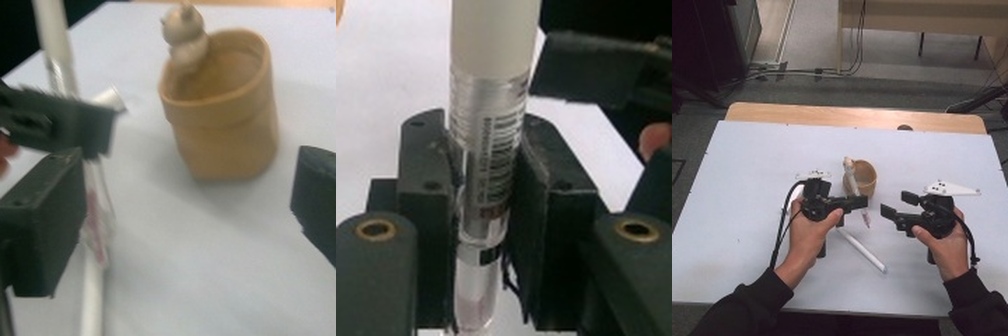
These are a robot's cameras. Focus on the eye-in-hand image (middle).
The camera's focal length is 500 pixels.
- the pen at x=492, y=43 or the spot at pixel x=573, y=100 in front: The pen at x=492, y=43
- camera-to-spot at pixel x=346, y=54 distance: 25 cm
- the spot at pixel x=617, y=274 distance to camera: 7 cm
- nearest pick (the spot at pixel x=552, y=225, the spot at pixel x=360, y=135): The spot at pixel x=552, y=225
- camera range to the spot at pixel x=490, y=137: 9 cm
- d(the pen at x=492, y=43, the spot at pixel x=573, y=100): 12 cm
